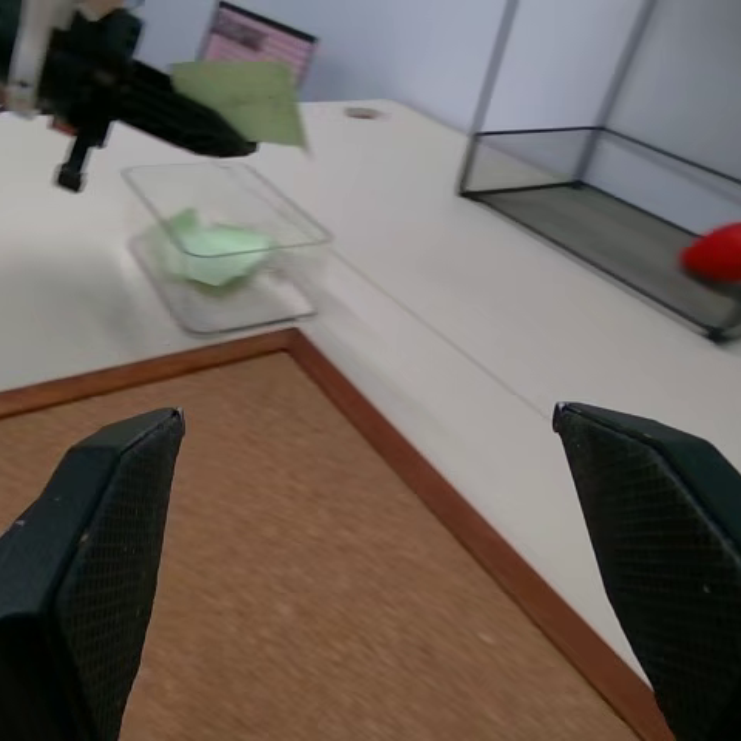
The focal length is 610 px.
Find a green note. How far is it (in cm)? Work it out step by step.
Location: (253, 93)
Opposite edges: (237, 130), (239, 62)
Size in pixels = √((239 − 237)² + (130 − 62)²) = 68 px
Real size ≈ 3.3 cm
Distance from the camera = focal length × real size / size in pixels = 610 × 3.3 / 68 = 29.6 cm
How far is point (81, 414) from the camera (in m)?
0.282
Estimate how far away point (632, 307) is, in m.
0.472
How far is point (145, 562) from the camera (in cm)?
8.2
